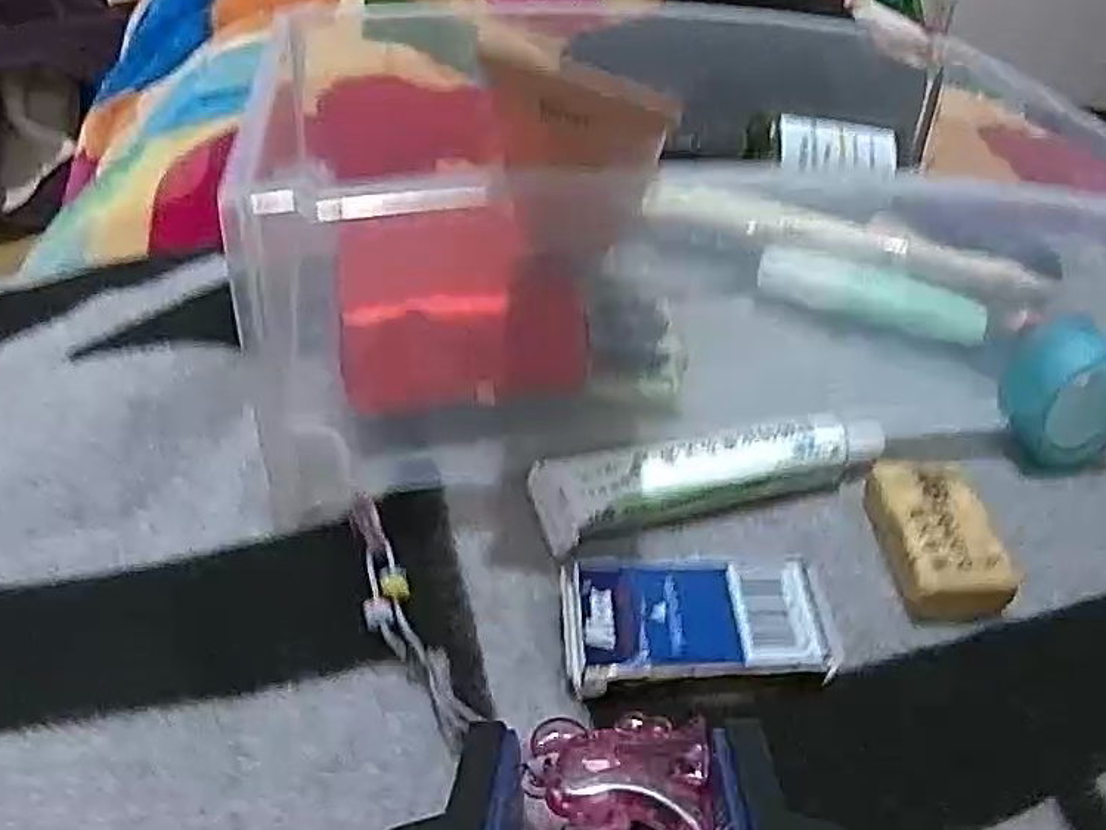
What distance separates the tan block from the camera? 187 mm
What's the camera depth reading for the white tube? 197 mm
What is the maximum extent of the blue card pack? 50 mm
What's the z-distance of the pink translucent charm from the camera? 121 mm
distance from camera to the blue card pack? 169 mm
